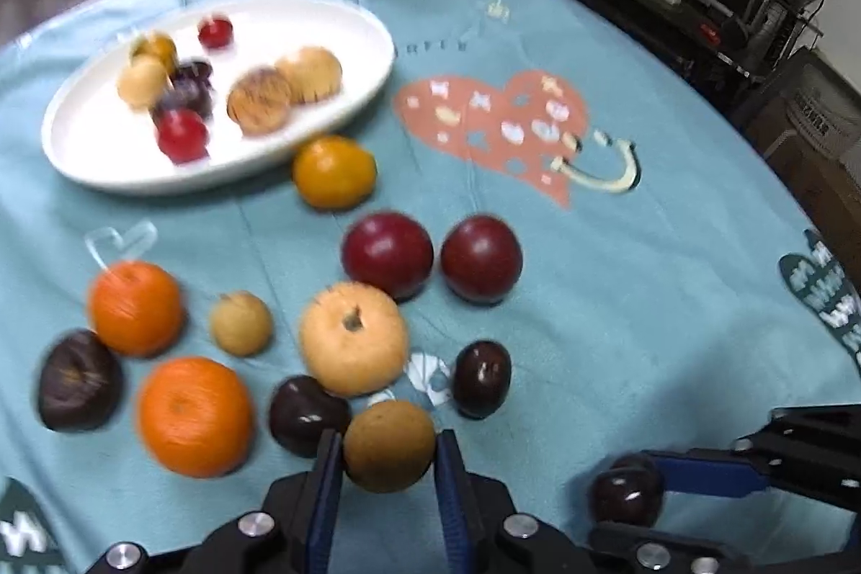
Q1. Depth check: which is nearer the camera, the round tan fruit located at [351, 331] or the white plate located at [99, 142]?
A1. The round tan fruit.

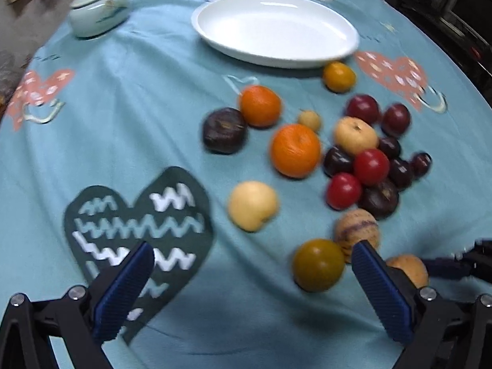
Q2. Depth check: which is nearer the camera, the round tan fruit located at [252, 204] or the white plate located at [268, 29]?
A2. The round tan fruit.

